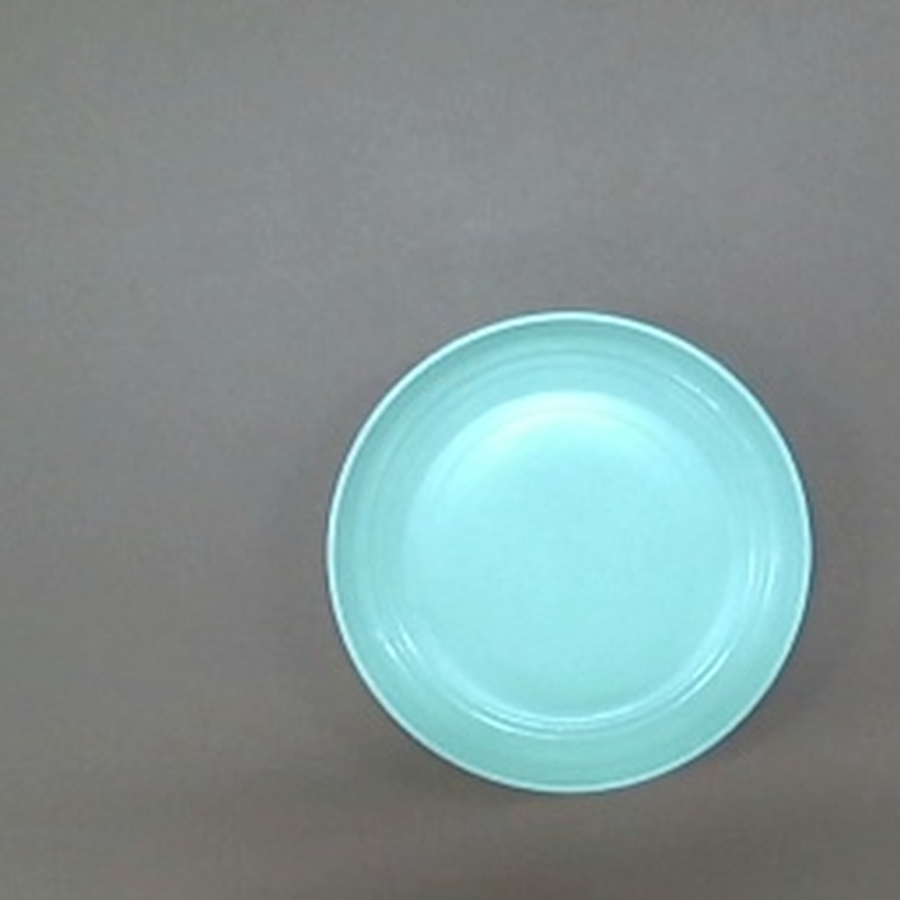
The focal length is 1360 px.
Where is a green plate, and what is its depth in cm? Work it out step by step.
Pixel: (569, 513)
Edge pixels: (330, 551), (810, 551)
Apparent span = 810 - 330 = 480 px
Real span: about 19.6 cm
Distance = focal length * real span / apparent span = 1360 * 19.6 / 480 = 55.5 cm
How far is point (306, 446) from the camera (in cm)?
57.1
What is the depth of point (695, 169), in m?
0.56
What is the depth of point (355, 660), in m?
0.56
